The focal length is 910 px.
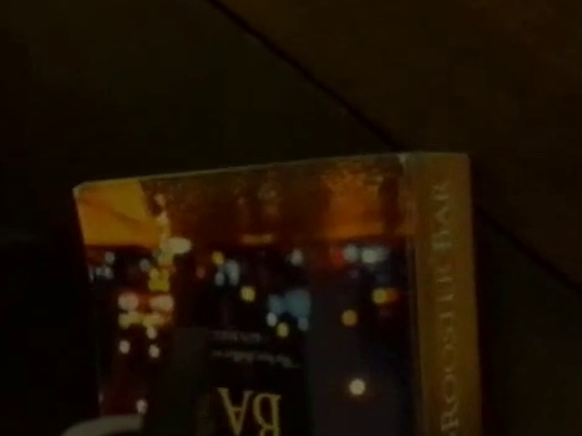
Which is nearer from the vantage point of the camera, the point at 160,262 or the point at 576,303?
the point at 576,303

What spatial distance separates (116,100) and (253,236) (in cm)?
9.1

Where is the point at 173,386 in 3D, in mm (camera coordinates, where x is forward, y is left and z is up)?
(131, 17, -24)

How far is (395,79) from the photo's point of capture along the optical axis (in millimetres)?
233

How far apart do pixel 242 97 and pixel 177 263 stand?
0.054m

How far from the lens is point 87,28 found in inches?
11.66

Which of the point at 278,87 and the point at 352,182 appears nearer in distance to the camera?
the point at 352,182

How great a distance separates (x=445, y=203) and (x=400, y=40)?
0.156ft

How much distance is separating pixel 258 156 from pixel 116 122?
0.189ft

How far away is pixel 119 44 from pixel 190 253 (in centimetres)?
8.7

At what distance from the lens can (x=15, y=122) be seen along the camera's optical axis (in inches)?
12.55

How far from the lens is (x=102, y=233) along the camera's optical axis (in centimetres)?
25.4

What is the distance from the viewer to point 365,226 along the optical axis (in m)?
0.206

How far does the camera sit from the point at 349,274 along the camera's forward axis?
0.209 metres

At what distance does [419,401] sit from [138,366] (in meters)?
0.085

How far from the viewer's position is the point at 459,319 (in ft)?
0.695

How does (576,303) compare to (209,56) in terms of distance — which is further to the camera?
(209,56)

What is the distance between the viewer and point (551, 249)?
212 mm

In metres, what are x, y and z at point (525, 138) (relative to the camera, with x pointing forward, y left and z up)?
(0.214, -0.055, 0.018)

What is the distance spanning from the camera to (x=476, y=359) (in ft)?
0.711

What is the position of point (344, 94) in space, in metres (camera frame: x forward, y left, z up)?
(0.242, -0.014, 0.033)
